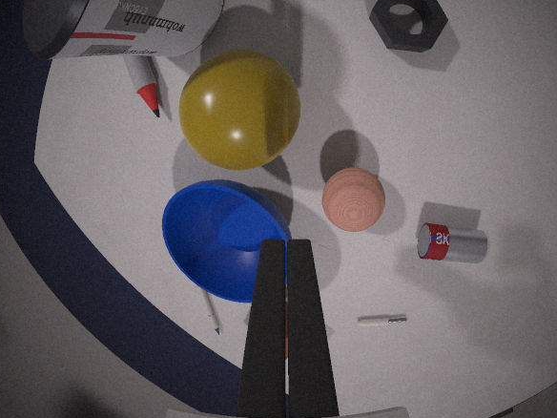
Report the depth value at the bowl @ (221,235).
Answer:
About 21.3 cm.
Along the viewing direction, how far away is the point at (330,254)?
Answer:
About 20.0 cm.
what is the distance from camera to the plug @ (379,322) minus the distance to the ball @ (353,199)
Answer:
About 8.3 cm.
